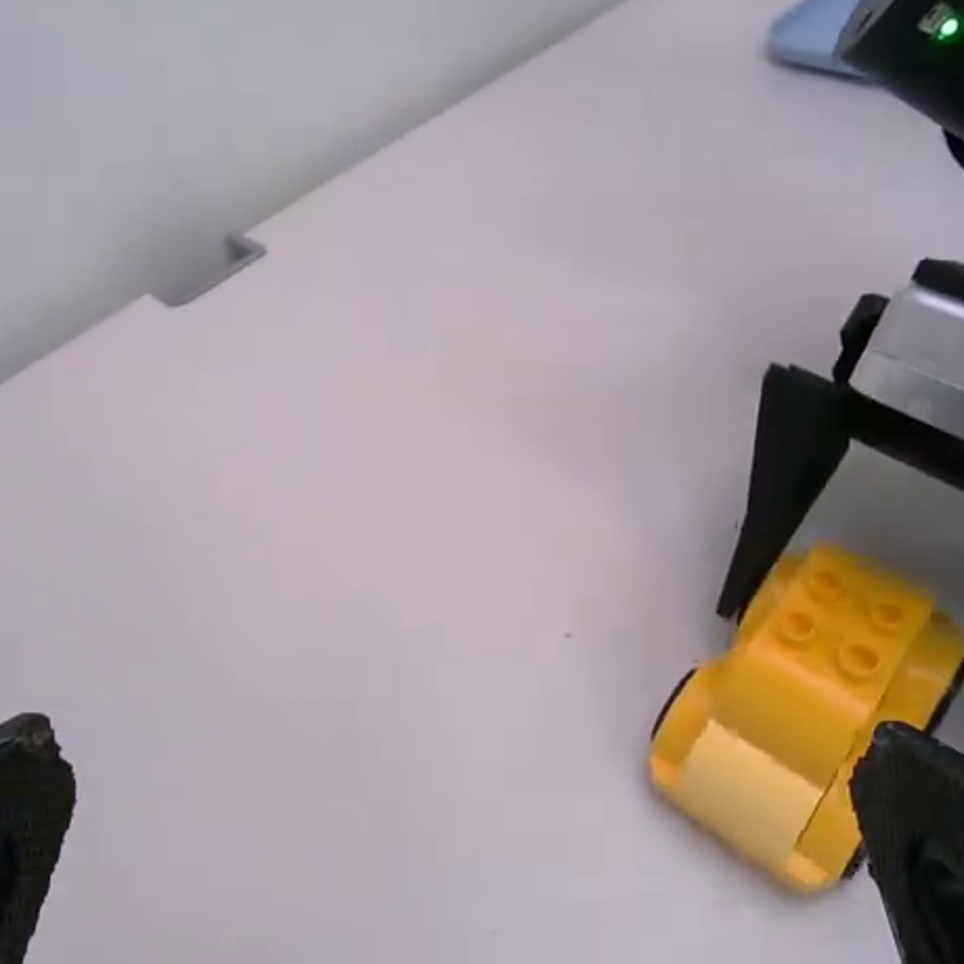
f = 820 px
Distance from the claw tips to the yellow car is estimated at 14.4 centimeters.
